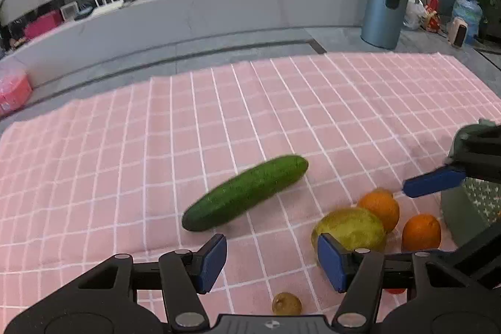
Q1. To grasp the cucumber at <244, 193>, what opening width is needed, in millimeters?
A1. 37mm

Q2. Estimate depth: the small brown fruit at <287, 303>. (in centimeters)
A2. It's about 22.3cm away.

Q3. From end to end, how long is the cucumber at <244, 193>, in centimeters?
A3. close to 15.4cm

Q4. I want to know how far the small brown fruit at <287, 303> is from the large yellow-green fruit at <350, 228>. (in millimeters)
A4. About 85mm, straight-line.

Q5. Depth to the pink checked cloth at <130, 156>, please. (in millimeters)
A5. It's roughly 352mm from the lens.

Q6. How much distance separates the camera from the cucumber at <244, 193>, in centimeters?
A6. 28.2cm or so.

